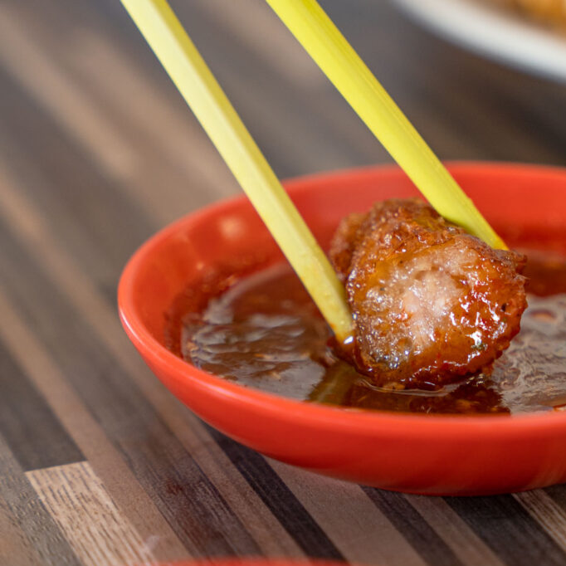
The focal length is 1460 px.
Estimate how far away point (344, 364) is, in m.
0.213
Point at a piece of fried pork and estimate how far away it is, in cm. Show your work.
Location: (425, 295)
Edges: (343, 221), (495, 358)
Apparent size = √((495 − 343)² + (358 − 221)²) = 205 px
Physical size ≈ 2.9 cm
Depth = focal length × physical size / apparent size = 1460 × 2.9 / 205 = 20.7 cm
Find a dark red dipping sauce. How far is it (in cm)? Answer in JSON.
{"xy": [529, 377], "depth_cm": 20.9}
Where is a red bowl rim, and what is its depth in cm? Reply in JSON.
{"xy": [468, 425], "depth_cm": 18.3}
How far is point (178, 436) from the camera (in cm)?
22.1
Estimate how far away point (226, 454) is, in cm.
21.5
